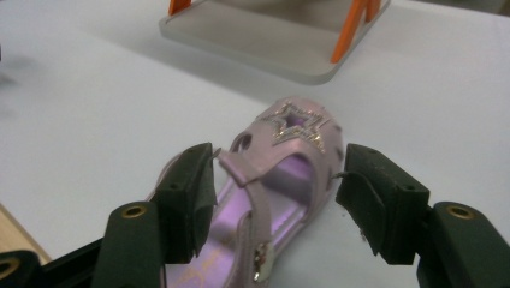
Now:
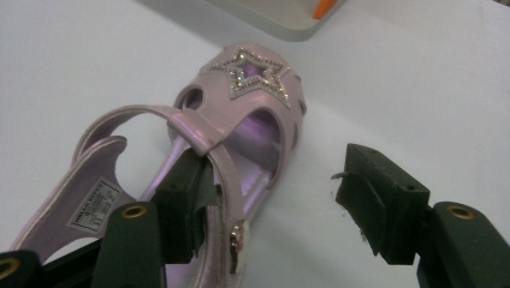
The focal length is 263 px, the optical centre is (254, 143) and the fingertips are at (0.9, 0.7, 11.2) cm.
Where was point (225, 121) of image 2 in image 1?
[264, 163]
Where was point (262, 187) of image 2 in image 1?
[297, 220]
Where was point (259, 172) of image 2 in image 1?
[295, 207]
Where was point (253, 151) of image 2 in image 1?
[291, 190]
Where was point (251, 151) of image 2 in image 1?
[290, 190]
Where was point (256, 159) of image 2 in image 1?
[294, 196]
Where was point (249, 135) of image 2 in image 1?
[288, 176]
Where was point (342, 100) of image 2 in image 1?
[364, 131]
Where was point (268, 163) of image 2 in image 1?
[305, 201]
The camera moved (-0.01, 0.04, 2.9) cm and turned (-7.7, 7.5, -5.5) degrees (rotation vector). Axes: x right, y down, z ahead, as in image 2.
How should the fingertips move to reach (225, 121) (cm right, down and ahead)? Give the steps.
Same point in image 1: (264, 163)
Lens distortion: small
With the camera's turn undone = (264, 163) rotated by (7.7, -7.5, 5.5) degrees = (229, 127)
Shift in y = 127 - 121 = 6 px, too small to triangulate
Estimated depth: about 10.2 cm
Right of the camera = (x - centre x) * depth / focal length = (225 - 254) * 10.2 / 263 = -1.1 cm
Down from the camera = (y - centre y) * depth / focal length = (121 - 143) * 10.2 / 263 = -0.9 cm
From the fingertips = (right, down, depth) - fingertips = (-1.1, -0.9, 10.2) - (0.9, 0.7, 11.2) = (-2.0, -1.6, -1.0) cm
Is that point where the fingertips would close? maybe
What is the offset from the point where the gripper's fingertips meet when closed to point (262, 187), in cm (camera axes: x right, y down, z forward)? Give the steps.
Same point in image 1: (297, 220)
Lens distortion: small
With the camera's turn undone = (297, 220) rotated by (7.7, -7.5, 5.5) degrees = (256, 184)
Shift in x = 256 - 262 = -6 px, too small to triangulate
Estimated depth: about 14.7 cm
Right of the camera = (x - centre x) * depth / focal length = (262 - 254) * 14.7 / 263 = 0.4 cm
Down from the camera = (y - centre y) * depth / focal length = (187 - 143) * 14.7 / 263 = 2.5 cm
From the fingertips = (right, down, depth) - fingertips = (0.4, 2.5, 14.7) - (0.9, 0.7, 11.2) = (-0.5, 1.8, 3.5) cm
Is that point where the fingertips would close? no
